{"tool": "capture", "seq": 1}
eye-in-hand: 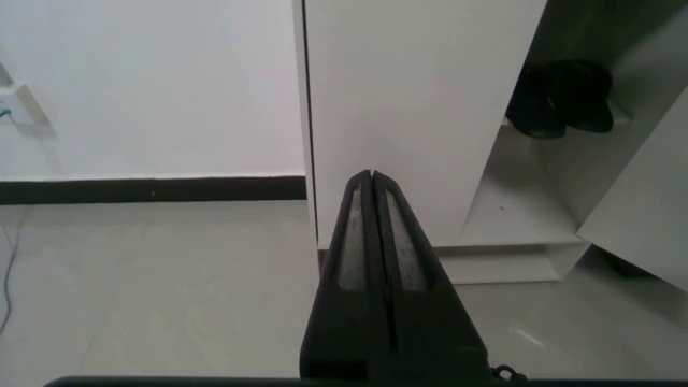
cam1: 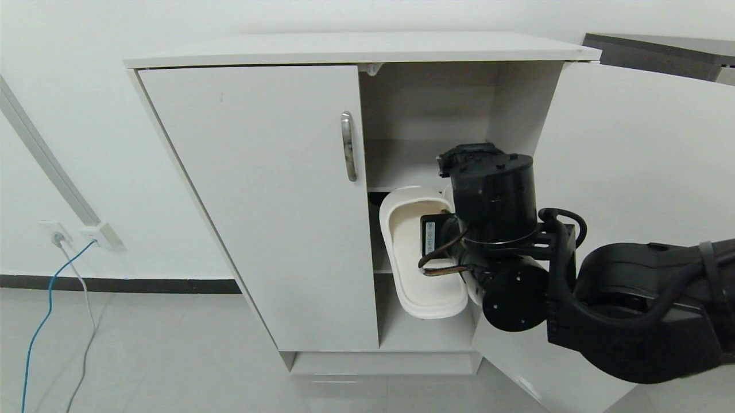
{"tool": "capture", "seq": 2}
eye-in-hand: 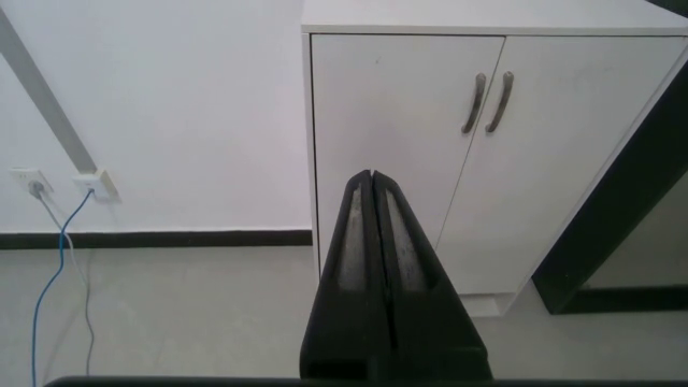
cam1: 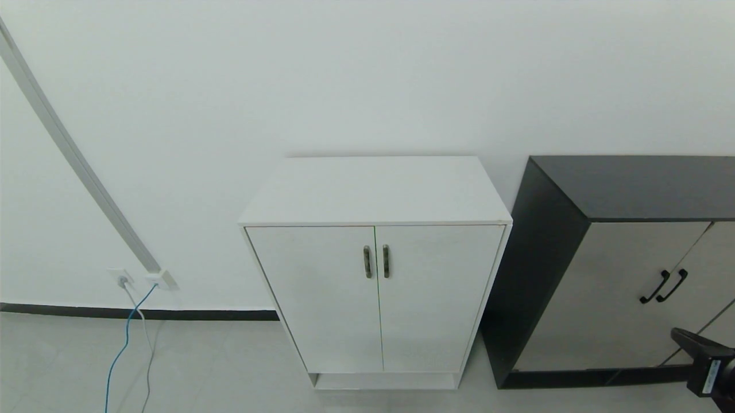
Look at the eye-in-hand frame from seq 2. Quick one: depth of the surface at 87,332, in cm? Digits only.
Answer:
103.9
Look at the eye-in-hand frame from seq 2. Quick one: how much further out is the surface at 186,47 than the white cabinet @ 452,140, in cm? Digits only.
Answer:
17.3
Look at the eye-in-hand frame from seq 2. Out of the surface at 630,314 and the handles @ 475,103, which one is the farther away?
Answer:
surface at 630,314
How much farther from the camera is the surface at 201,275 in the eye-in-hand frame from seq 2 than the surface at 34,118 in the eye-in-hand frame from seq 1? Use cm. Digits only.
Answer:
39.7
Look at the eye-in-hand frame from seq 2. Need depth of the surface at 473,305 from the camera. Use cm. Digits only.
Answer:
110.3
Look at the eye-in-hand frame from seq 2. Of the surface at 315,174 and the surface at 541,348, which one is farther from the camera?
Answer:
surface at 541,348
